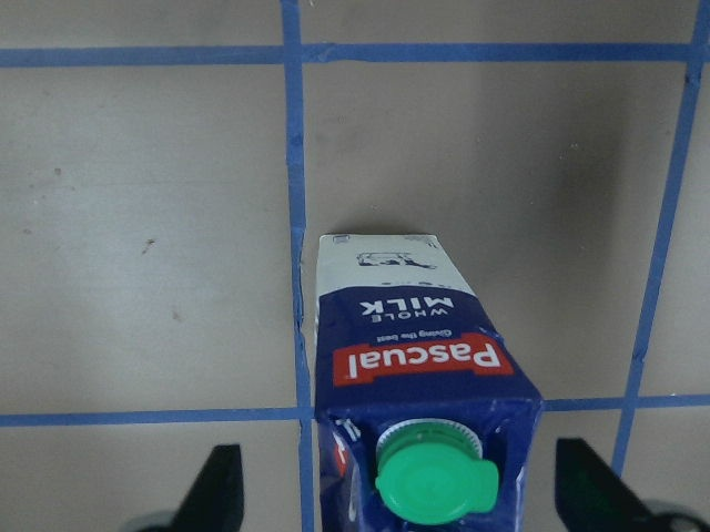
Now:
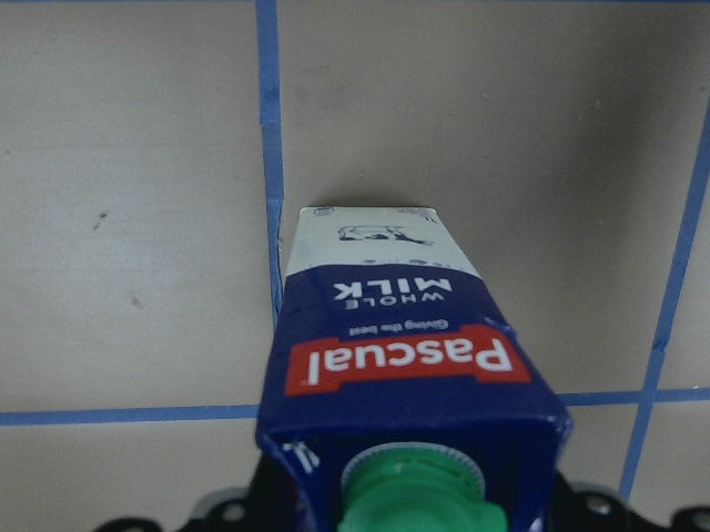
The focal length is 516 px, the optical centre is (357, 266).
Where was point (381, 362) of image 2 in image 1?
[402, 361]
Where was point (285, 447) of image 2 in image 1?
[337, 422]
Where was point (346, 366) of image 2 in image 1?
[377, 364]
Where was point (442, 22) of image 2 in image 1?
[443, 80]
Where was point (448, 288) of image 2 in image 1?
[451, 305]
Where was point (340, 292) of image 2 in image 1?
[365, 308]
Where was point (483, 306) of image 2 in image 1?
[478, 319]
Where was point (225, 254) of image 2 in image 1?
[255, 275]
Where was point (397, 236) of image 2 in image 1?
[407, 262]
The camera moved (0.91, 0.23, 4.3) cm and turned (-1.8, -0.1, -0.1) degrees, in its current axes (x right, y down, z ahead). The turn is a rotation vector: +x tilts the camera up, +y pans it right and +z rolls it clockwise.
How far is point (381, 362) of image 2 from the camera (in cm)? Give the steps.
In image 1: (402, 361)
Lens distortion: small
Without the rotation = (402, 361) rotated by (1.8, 0.1, 0.1) degrees = (403, 344)
Disparity in x = 403 - 381 = 22 px
Pixels from centre = 403 - 357 = 46 px
Depth = (focal length * move right - pixels from centre * move ahead) / disparity = (516 * 0.91 - 46 * 4.3) / 22 = (469.56 - 197.8) / 22 = 271.76 / 22 = 12.4 cm
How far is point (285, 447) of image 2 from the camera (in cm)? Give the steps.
In image 1: (337, 422)
Lens distortion: small
Without the rotation = (337, 422) rotated by (1.8, 0.1, 0.1) degrees = (338, 404)
Disparity in x = 338 - 285 = 53 px
Pixels from centre = 338 - 357 = -19 px
Depth = (focal length * move right - pixels from centre * move ahead) / disparity = (516 * 0.91 - (-19) * 4.3) / 53 = (469.56 - (-81.7)) / 53 = 551.26 / 53 = 10.4 cm
